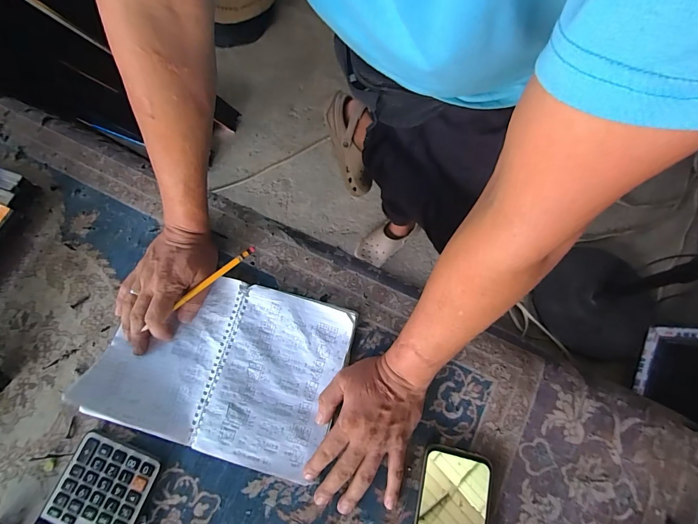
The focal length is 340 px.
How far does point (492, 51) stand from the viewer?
279 millimetres

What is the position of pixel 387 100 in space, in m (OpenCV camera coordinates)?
(0.057, -0.240, 0.509)

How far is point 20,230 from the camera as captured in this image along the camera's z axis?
1.497ft

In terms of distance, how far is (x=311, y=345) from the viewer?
0.428 metres

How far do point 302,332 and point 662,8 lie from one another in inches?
15.61

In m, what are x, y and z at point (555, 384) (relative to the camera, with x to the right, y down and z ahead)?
(0.246, 0.146, 0.408)

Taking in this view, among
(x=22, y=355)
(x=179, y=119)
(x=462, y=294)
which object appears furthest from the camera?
(x=22, y=355)

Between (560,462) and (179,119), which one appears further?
(560,462)

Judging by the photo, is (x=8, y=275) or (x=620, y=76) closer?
(x=620, y=76)

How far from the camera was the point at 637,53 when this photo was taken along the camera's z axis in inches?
4.88

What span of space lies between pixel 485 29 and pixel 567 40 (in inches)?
4.72

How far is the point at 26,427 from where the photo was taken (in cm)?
41.1

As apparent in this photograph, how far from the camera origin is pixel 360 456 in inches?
14.46

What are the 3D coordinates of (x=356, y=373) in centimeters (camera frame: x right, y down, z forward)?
(0.9, 12.7, 39.2)

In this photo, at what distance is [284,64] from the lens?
1.550 m

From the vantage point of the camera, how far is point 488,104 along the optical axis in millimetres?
471

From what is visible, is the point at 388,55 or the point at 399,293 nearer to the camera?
the point at 388,55

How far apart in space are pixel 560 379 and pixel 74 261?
652 mm

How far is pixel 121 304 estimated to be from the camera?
43.5cm

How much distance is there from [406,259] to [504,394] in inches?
34.37

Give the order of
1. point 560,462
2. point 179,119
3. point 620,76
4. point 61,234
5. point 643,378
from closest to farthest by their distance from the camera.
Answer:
point 620,76 < point 179,119 < point 560,462 < point 61,234 < point 643,378

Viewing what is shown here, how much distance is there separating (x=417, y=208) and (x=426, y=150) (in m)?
0.171

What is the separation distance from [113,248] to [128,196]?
3.17 inches
